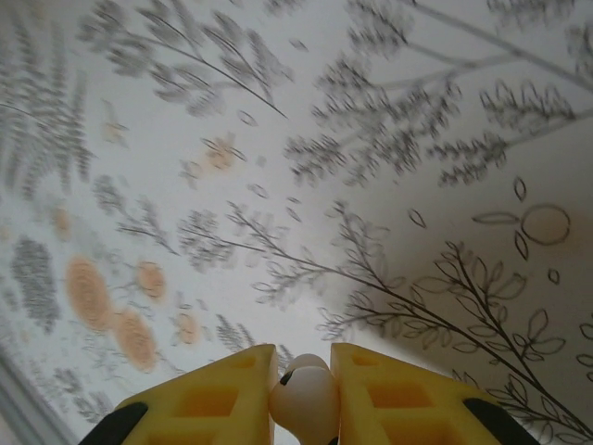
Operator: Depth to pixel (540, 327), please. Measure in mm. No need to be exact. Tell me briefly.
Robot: Close to 83 millimeters.
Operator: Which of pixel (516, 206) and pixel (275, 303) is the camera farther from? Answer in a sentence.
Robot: I'd go with pixel (275, 303).
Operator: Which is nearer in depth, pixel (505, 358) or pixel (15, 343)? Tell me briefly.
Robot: Pixel (505, 358), I think.
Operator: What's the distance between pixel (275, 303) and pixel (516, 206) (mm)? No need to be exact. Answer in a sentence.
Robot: That's roughly 78 millimeters.
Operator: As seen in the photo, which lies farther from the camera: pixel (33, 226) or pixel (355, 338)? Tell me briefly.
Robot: Pixel (33, 226), by depth.
